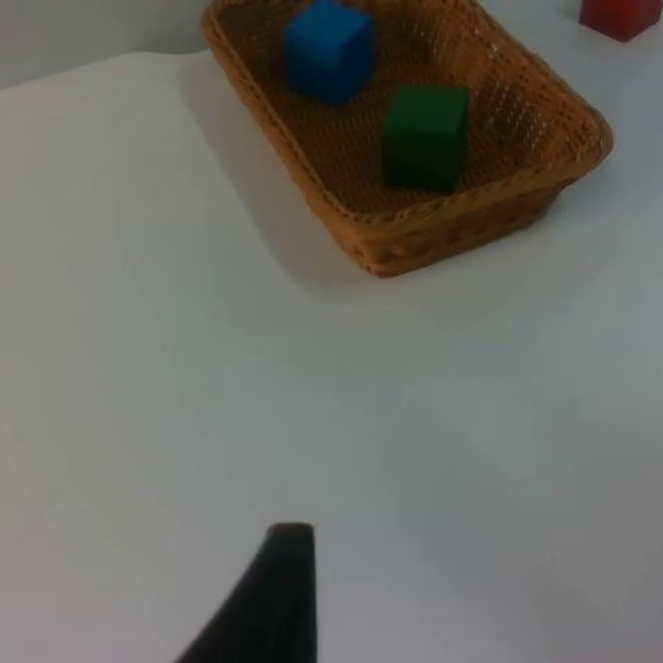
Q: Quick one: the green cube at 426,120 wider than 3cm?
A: Yes.
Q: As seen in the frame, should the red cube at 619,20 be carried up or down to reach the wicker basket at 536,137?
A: down
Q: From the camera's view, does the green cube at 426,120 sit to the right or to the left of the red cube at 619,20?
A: left
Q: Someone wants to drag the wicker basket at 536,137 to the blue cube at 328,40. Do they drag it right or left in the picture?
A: left
